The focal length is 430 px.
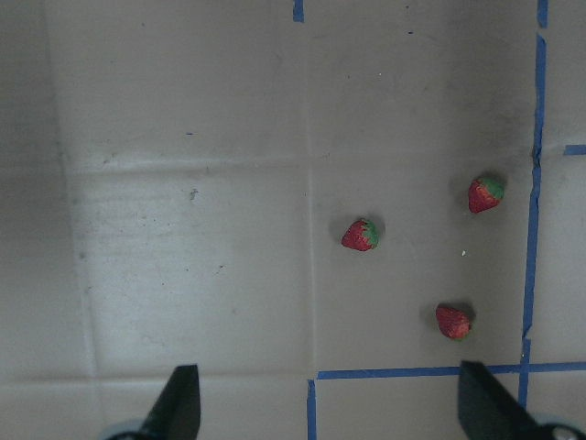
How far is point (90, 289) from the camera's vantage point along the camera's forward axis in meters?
0.459

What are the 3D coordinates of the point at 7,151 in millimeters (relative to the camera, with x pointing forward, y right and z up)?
(434, -294, 72)

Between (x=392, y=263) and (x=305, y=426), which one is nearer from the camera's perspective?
(x=392, y=263)

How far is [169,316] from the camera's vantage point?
0.464 meters

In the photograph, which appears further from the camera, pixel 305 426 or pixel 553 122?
pixel 305 426

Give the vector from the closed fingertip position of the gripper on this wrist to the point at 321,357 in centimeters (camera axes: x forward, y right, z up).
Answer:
(31.1, 1.8, -9.2)

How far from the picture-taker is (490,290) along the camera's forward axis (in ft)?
1.495

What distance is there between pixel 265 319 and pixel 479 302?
23.1cm

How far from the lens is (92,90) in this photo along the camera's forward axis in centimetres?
42.3

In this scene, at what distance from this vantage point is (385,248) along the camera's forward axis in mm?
449

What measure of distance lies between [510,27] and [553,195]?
0.173 meters

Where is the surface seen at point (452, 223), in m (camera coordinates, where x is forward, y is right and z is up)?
(0.444, 0.165, -0.002)

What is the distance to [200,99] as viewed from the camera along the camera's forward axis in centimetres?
42.4

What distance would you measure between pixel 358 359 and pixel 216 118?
300 millimetres

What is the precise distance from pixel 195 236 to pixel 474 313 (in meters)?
0.312

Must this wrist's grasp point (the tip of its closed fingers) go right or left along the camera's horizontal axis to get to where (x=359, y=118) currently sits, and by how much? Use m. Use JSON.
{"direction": "right", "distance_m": 0.053}

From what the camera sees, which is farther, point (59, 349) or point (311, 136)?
point (59, 349)

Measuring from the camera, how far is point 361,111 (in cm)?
42.4

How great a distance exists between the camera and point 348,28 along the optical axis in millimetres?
410

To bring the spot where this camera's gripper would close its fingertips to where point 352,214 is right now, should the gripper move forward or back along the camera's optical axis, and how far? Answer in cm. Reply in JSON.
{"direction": "forward", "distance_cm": 28.3}

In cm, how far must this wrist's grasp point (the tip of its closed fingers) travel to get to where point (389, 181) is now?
30.5

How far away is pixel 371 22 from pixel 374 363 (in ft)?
1.165

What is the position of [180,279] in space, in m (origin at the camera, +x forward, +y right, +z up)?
(0.457, -0.122, -0.062)

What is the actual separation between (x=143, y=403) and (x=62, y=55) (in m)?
0.380

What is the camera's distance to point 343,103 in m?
0.423
